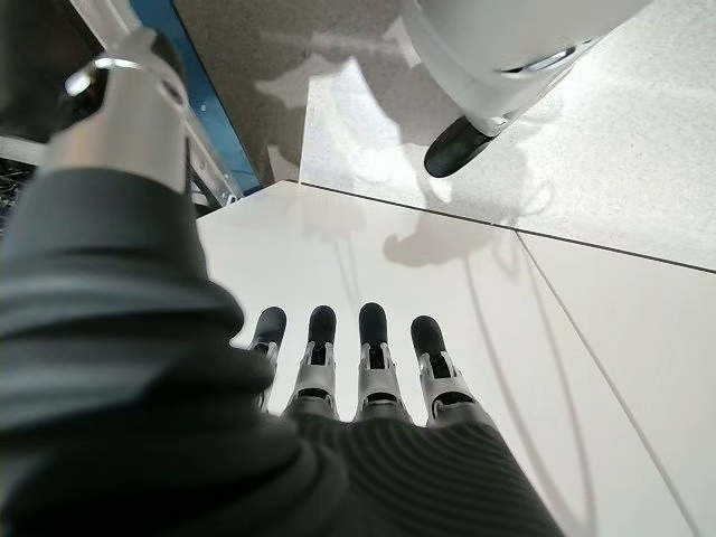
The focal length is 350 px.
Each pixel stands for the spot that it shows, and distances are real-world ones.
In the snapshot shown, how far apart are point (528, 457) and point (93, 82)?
23.5 cm

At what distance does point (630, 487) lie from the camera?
17.9cm

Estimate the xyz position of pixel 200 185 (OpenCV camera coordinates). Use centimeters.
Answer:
(-15.7, -7.5, 41.6)

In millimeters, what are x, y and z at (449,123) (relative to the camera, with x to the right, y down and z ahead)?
(181, -197, 559)

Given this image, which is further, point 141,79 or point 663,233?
point 663,233

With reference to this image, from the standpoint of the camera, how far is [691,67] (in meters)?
0.474

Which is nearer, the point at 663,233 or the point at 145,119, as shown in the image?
the point at 145,119

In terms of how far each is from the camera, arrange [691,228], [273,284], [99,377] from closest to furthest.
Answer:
[99,377] < [273,284] < [691,228]

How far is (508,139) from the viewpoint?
0.558 metres

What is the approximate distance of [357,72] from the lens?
22.23 inches

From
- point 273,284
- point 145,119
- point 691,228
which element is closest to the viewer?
point 145,119

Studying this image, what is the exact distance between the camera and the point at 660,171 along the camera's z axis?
52.7cm

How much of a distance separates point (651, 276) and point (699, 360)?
0.181 meters

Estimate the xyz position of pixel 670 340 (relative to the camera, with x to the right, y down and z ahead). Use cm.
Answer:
(28.1, 7.7, 30.1)

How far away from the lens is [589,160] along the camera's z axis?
0.543m

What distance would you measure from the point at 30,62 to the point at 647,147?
722mm

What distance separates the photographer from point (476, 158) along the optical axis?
579mm

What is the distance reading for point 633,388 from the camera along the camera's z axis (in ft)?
0.790

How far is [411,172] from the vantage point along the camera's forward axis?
1.982 feet

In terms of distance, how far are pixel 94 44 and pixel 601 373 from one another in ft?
1.443

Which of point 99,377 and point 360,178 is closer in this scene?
point 99,377

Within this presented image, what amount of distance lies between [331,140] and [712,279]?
554mm

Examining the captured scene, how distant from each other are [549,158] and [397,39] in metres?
0.295
